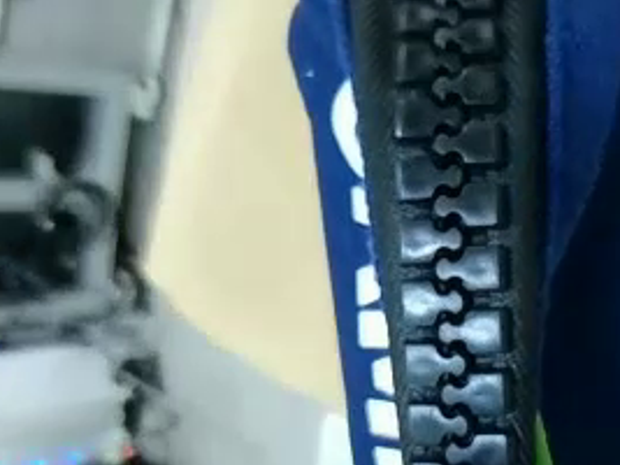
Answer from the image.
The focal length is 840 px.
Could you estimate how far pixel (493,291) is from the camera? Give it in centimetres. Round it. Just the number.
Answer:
9
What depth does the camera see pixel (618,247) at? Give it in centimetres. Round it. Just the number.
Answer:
14
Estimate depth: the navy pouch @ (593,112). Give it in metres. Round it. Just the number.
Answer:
0.12
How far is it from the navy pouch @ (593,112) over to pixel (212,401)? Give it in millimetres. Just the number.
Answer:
1860
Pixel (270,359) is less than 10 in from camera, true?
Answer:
no
